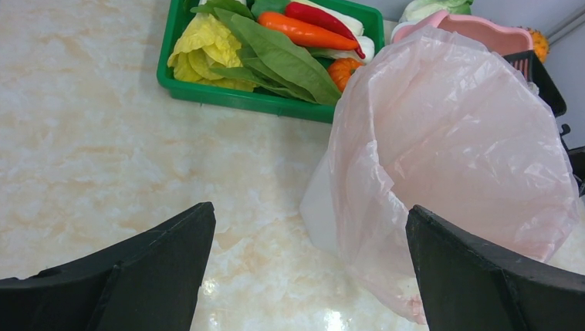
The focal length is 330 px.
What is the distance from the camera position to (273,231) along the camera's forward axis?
50.2cm

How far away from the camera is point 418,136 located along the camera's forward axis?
391 millimetres

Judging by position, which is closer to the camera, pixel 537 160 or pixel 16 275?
pixel 537 160

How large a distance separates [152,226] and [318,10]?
41.6 cm

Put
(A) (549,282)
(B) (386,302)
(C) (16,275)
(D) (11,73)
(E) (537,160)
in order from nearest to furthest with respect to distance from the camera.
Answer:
(A) (549,282), (E) (537,160), (B) (386,302), (C) (16,275), (D) (11,73)

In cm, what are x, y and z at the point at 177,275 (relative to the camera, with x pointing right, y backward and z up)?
(-3.8, -11.1, -3.7)

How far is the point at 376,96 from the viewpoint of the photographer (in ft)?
0.994

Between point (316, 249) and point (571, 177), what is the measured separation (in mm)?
331

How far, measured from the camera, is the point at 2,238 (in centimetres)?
41.2

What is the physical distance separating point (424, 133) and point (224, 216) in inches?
11.70

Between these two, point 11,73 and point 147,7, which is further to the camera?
point 147,7

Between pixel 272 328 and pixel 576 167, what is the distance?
462 mm

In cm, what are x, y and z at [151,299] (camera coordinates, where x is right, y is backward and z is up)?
(-3.9, -9.4, -3.8)

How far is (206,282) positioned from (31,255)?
211mm

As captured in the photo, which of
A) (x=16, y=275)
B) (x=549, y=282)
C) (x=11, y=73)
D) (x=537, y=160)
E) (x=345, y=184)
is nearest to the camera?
(x=549, y=282)

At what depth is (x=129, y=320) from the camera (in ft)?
0.271

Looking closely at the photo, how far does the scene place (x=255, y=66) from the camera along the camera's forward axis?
461 millimetres

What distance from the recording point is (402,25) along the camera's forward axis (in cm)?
61.8

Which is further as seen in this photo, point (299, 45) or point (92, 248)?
point (299, 45)

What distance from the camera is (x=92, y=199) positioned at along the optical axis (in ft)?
1.483

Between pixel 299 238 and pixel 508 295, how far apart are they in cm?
44.7

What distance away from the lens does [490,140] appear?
1.144 feet

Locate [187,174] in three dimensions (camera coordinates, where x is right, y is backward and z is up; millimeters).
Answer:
(-153, -497, -14)
